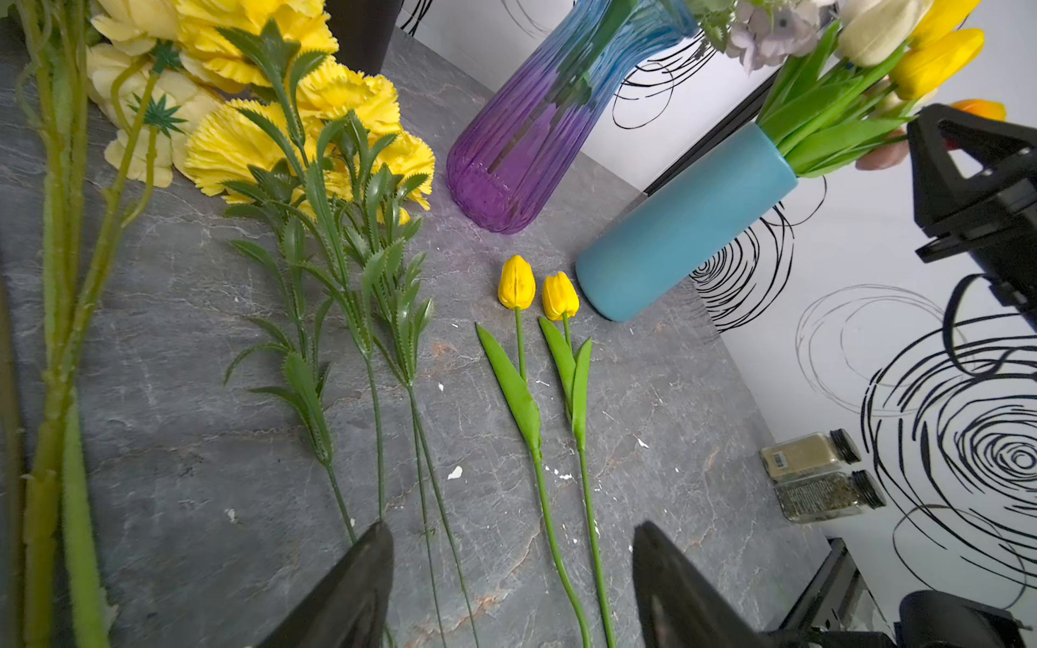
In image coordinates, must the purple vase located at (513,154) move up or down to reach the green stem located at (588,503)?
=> Down.
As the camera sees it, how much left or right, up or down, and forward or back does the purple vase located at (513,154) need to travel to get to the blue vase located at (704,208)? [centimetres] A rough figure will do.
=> 18 centimetres right, 4 centimetres down, 2 centimetres forward.
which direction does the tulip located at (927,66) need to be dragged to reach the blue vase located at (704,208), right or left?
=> Left.
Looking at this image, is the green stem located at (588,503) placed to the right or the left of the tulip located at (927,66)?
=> Left.
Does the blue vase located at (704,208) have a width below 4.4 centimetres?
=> No.
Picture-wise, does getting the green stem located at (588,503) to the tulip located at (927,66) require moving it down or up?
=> Up.
